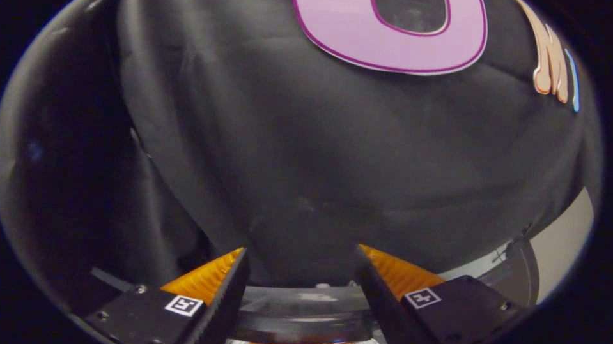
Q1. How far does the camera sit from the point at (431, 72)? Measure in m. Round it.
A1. 0.21 meters.

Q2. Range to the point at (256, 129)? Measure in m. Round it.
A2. 0.30 meters.

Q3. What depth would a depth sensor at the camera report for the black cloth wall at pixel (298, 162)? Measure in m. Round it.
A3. 0.34 meters.

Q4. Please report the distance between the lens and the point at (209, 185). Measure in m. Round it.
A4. 0.30 meters.

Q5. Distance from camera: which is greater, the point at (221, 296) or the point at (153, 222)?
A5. The point at (153, 222).

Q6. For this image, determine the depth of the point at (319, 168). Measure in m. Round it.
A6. 0.34 meters.

